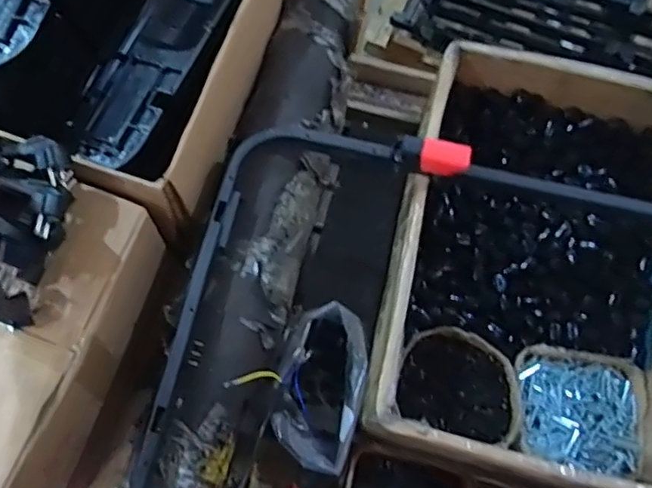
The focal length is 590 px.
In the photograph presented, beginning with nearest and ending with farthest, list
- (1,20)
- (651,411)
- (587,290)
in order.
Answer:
(1,20) < (651,411) < (587,290)

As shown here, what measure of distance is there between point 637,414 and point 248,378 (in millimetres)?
507

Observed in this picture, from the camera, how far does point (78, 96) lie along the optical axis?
2.502 feet

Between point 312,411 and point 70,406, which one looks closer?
point 70,406

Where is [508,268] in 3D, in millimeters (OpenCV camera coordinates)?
(256, 34, 866)

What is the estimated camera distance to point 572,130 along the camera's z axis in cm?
92.8

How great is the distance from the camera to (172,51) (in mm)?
746

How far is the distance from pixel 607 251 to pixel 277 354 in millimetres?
483

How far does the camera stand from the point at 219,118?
729mm

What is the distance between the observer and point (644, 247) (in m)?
0.867

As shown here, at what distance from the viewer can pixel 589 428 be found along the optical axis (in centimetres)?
79.1

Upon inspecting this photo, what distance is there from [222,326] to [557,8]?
4.937ft

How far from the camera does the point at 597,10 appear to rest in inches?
65.93

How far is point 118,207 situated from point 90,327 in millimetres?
134

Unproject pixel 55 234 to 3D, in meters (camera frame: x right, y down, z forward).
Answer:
(-0.272, -0.009, 0.577)

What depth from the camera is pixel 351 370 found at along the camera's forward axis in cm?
77.9

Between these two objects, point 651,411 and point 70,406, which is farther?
point 651,411

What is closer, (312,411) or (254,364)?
(254,364)

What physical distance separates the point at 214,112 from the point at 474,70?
384mm

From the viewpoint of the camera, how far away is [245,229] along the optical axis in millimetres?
686

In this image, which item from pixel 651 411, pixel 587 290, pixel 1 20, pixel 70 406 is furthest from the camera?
pixel 587 290

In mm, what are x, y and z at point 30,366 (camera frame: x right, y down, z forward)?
(-299, 124, 580)

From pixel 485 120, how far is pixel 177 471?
0.636 m
